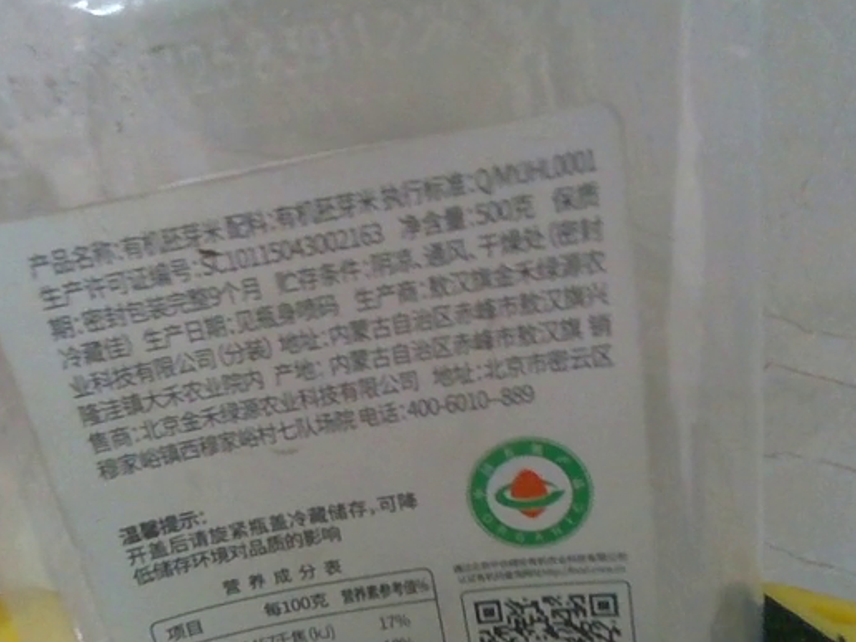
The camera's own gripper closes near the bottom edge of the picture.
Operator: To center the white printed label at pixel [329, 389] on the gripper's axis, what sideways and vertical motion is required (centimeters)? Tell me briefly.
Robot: Move 0.9 centimeters to the left and 2.8 centimeters up.
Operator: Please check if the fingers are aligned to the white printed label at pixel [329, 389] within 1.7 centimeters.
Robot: no
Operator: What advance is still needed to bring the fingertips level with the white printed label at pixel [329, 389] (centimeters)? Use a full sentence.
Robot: Along the gripper's pointing direction, the white printed label at pixel [329, 389] lies ahead of the fingertips by 1.9 centimeters.
